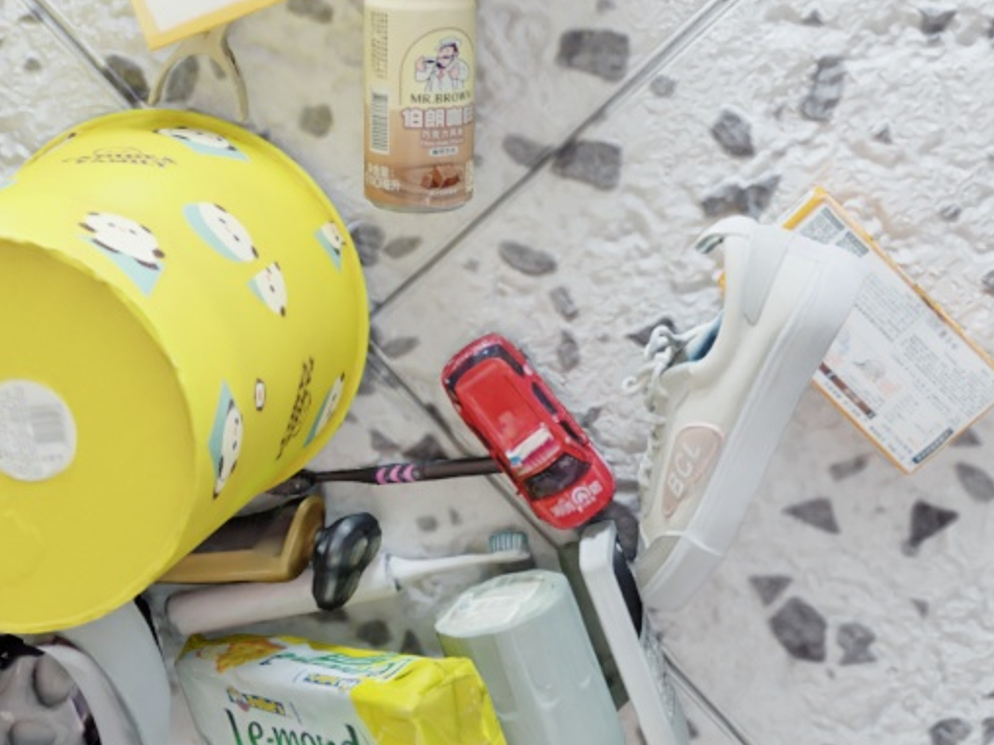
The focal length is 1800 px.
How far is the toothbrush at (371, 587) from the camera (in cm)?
105.7
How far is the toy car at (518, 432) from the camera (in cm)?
99.8
